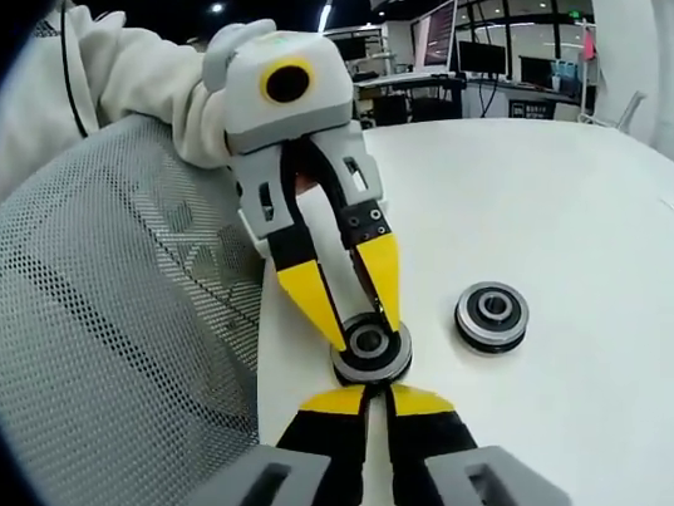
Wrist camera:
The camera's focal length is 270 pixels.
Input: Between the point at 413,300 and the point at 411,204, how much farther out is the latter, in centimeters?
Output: 9.1 cm
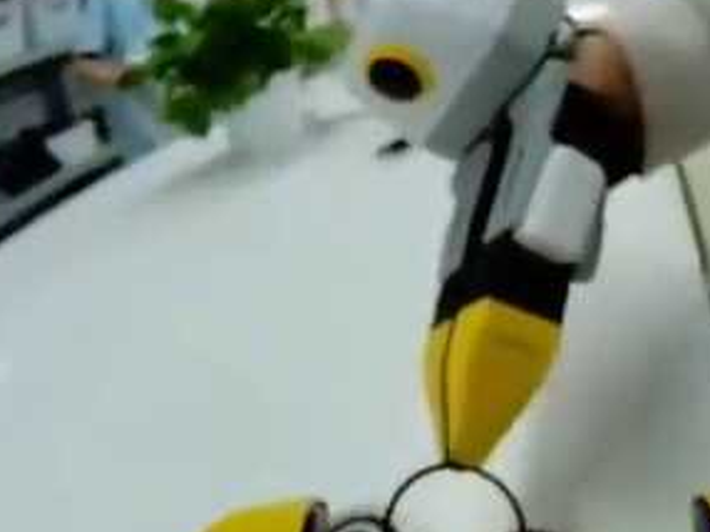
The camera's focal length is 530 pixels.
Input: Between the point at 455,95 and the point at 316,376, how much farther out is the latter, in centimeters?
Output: 11.5 cm
